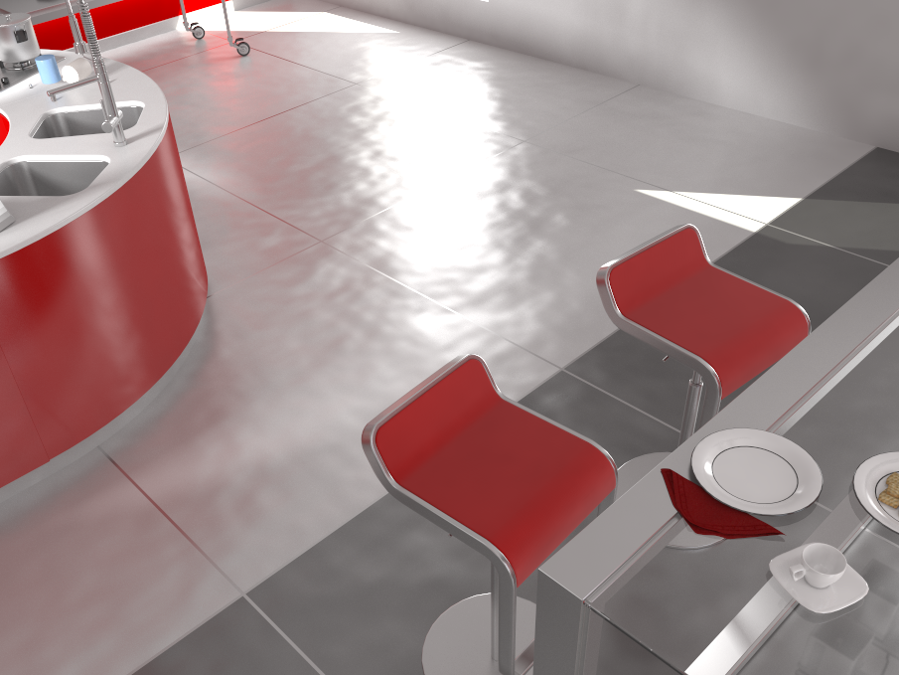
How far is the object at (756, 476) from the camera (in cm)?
154.2
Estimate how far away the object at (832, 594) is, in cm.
135.8
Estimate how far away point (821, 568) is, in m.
1.31
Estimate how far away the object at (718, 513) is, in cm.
147.9
